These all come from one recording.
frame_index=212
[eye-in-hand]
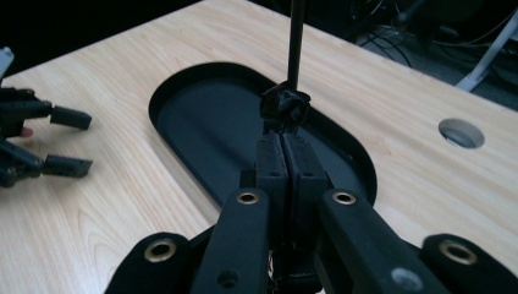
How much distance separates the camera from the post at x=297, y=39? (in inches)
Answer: roughly 9.8 inches
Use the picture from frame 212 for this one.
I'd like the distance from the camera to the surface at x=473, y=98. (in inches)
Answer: roughly 14.1 inches
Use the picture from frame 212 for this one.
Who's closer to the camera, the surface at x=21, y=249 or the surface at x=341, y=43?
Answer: the surface at x=21, y=249
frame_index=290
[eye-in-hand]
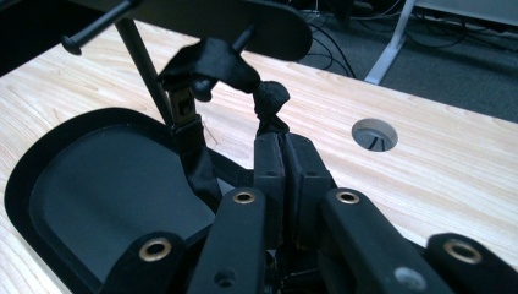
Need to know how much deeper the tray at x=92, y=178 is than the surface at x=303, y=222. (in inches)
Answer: roughly 8.1 inches
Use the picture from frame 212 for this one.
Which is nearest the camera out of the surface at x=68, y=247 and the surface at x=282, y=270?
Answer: the surface at x=282, y=270
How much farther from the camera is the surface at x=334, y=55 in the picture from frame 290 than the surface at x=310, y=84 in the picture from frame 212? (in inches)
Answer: 42.9 inches
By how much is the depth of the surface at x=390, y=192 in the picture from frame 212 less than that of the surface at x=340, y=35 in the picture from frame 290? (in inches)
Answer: 52.1 inches
